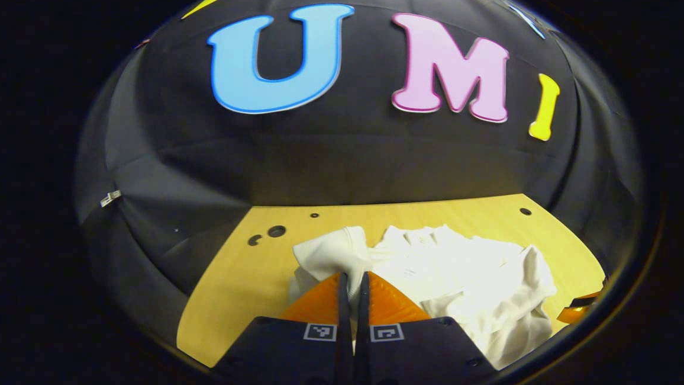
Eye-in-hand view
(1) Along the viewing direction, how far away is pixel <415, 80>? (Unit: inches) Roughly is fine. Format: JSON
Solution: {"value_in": 12}
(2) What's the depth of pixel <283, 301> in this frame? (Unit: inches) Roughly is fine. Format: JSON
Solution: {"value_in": 11}
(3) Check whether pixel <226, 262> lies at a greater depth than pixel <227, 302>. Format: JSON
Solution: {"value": true}
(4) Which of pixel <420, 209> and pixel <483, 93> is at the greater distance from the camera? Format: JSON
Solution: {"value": "pixel <420, 209>"}
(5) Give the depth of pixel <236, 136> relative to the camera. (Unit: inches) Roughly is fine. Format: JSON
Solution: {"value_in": 16}
